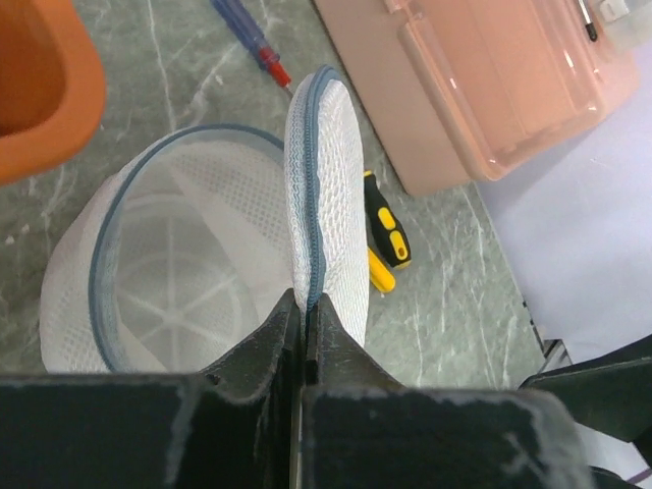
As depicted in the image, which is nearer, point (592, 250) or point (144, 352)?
point (144, 352)

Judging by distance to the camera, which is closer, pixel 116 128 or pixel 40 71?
pixel 40 71

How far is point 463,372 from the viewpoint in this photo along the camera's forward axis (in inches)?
19.43

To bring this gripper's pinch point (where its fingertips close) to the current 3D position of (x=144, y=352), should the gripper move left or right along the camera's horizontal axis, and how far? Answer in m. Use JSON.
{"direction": "left", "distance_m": 0.096}

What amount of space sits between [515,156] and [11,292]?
402mm

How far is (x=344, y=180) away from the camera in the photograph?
12.9cm

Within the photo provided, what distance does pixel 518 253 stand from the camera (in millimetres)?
656

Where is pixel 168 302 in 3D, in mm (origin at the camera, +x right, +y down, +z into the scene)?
(-91, 33, 253)

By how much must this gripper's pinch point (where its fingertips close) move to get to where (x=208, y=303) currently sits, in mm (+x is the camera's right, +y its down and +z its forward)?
(-62, 15, 104)

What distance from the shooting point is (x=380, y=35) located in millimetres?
426

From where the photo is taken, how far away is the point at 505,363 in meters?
0.56

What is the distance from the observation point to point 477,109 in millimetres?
400

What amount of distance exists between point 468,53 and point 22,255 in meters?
0.37

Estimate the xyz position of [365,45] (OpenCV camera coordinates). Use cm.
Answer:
(4.0, -20.3, 44.7)

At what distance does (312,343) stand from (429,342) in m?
0.40

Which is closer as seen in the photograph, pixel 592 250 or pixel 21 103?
pixel 21 103

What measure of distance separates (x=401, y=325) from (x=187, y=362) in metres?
0.25

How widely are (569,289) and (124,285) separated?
0.60 meters

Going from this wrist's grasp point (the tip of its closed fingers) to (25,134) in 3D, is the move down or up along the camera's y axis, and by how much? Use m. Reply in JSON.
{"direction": "up", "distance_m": 0.063}

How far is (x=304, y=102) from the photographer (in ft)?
0.41

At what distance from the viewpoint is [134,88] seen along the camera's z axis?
0.33 metres

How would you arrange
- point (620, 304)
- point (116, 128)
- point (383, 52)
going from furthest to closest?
point (620, 304) > point (383, 52) > point (116, 128)

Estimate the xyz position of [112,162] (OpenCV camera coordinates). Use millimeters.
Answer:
(-148, -57, 304)

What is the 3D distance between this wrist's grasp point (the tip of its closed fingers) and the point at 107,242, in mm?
78

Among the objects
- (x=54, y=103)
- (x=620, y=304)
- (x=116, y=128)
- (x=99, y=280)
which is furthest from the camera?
(x=620, y=304)

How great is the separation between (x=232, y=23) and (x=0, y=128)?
224mm

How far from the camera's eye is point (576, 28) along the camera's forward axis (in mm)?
346
